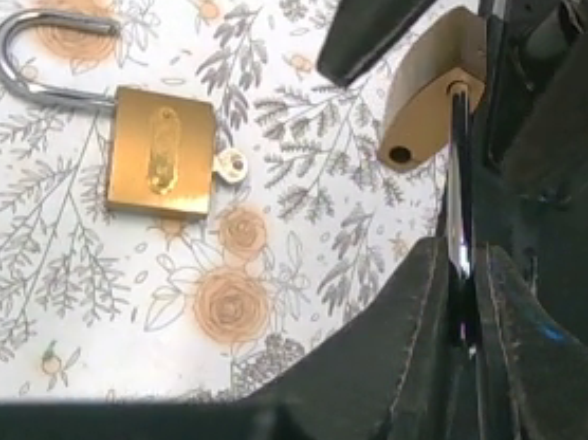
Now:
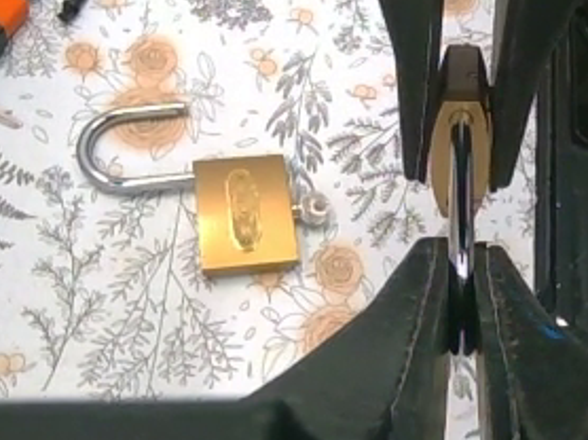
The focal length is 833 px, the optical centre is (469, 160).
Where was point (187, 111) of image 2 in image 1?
[118, 32]
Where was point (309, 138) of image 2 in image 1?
[238, 94]
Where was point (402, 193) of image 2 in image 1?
[318, 172]
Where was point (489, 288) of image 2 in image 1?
on the gripper
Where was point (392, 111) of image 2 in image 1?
[324, 88]
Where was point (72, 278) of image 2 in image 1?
out of view
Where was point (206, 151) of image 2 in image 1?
[130, 79]
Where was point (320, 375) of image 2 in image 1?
on the gripper
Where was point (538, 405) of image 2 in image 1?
on the gripper
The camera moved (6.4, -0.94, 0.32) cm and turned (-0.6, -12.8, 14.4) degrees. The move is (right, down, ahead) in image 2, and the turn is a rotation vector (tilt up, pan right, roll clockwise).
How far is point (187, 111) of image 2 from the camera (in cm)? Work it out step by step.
Same point in image 1: (118, 32)
Lens distortion: small
With the camera's turn undone = (118, 32) rotated by (0.6, 12.8, -14.4) degrees = (299, 95)
Disparity in x = 299 - 187 = 112 px
Pixels from centre = 299 - 469 = -170 px
Depth = (focal length × move right - pixels from centre × move ahead) / disparity = (833 × 6.4 - (-170) × 0.32) / 112 = (5331.2 - (-54.4)) / 112 = 5385.6 / 112 = 48.1 cm
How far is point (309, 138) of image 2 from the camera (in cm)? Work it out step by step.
Same point in image 1: (238, 94)
Lens distortion: small
With the camera's turn undone = (238, 94) rotated by (0.6, 12.8, -14.4) degrees = (418, 122)
Disparity in x = 418 - 309 = 109 px
Pixels from centre = 418 - 469 = -51 px
Depth = (focal length × move right - pixels from centre × move ahead) / disparity = (833 × 6.4 - (-51) × 0.32) / 109 = (5331.2 - (-16.32)) / 109 = 5347.52 / 109 = 49.1 cm
